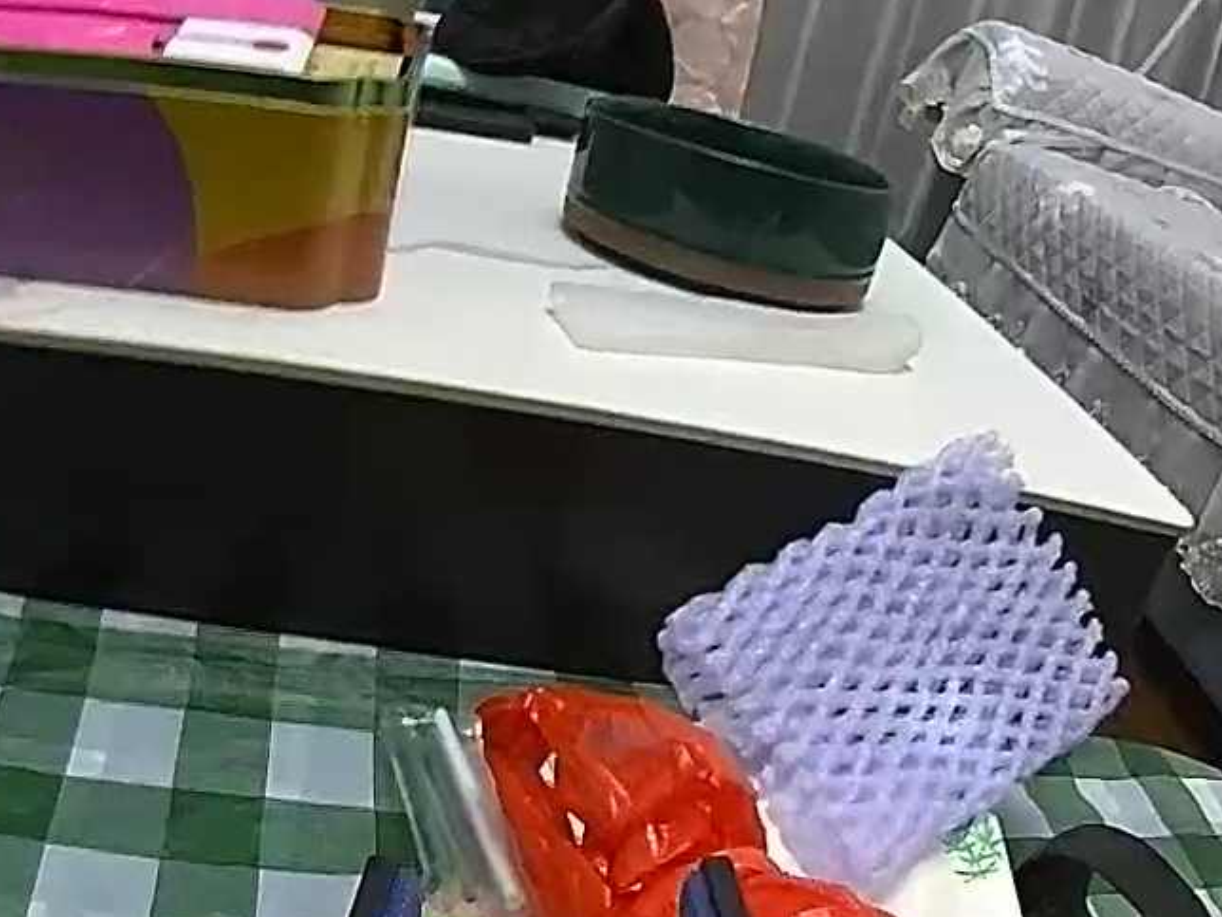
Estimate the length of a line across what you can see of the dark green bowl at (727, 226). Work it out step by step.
True size ≈ 13.3 cm
Edge pixels: (573, 165), (882, 253)
Apparent size = √((882 − 573)² + (253 − 165)²) = 321 px
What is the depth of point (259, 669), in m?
0.354
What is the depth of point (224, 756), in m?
0.326
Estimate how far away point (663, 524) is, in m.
0.356
